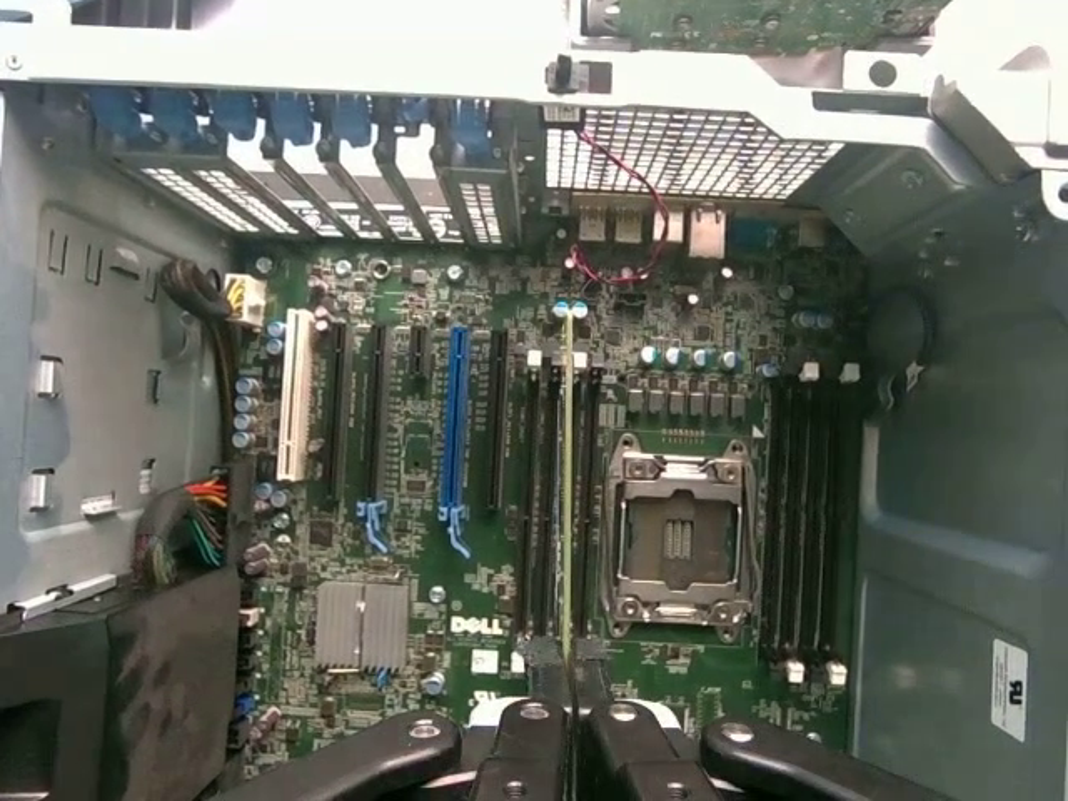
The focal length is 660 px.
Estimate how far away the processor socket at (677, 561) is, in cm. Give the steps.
Physical size ≈ 8.4 cm
Edges: (676, 623), (681, 456)
Size in pixels = √((681 - 676)² + (623 - 456)²) = 167 px
Distance from the camera = focal length × physical size / size in pixels = 660 × 8.4 / 167 = 33.2 cm
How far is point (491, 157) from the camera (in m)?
0.23
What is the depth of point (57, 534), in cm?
23.0
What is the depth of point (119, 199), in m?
0.25
